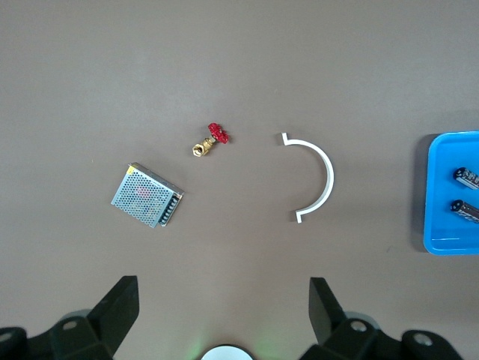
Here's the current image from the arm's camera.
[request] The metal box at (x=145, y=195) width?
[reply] 12.7cm.
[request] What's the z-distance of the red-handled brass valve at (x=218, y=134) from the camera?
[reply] 58.7cm.
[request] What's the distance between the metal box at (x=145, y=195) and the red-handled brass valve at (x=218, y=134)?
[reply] 21.1cm.
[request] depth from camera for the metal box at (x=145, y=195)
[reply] 63.2cm.
